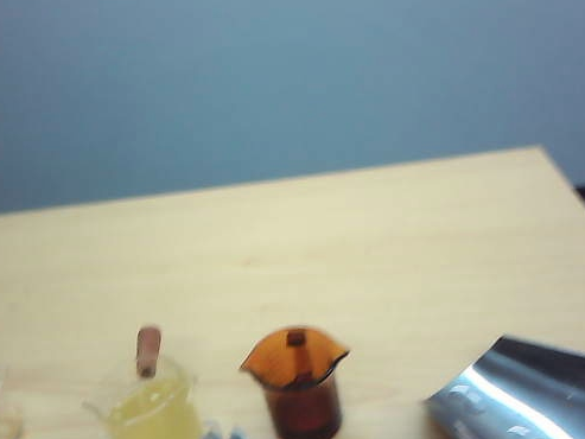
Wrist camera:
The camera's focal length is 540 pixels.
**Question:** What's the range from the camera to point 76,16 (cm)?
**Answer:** roughly 171 centimeters

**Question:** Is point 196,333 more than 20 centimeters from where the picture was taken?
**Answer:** yep

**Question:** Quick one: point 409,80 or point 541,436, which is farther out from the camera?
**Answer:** point 409,80

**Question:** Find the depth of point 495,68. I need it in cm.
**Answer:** roughly 172 centimeters

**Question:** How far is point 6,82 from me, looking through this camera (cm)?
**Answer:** roughly 187 centimeters

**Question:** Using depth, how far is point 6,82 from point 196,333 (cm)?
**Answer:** roughly 176 centimeters

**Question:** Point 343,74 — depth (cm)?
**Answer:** roughly 174 centimeters

